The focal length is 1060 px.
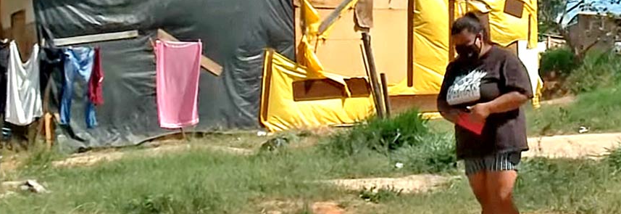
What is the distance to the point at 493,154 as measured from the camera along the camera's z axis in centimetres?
565

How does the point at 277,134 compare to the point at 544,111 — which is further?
the point at 544,111

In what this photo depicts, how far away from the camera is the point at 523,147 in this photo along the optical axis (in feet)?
18.6

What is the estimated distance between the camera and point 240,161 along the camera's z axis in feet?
37.3

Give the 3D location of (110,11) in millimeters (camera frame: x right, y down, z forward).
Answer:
(-2620, -1254, 14596)

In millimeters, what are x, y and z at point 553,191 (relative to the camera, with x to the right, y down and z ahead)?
(1975, 685, 8463)

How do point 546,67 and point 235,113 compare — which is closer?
point 235,113

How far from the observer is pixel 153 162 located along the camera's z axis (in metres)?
11.6

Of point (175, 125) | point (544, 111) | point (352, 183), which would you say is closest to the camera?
point (352, 183)

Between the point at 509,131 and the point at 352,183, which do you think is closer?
the point at 509,131

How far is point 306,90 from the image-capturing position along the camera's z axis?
16.4 metres

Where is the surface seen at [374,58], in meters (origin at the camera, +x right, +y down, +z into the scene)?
(1.05, -0.79, 17.29)

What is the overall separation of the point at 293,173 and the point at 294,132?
17.5ft

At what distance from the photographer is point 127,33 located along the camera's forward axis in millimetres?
14709

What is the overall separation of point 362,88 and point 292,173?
722 cm

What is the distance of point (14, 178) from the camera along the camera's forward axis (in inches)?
427

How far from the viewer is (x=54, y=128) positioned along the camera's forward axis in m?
14.1

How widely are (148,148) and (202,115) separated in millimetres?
1210

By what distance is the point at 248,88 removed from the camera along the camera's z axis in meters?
15.7

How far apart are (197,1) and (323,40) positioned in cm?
223

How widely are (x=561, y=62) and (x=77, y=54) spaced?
1434 centimetres

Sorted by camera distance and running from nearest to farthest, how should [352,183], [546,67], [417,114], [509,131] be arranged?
[509,131] → [352,183] → [417,114] → [546,67]

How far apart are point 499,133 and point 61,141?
9.37 meters
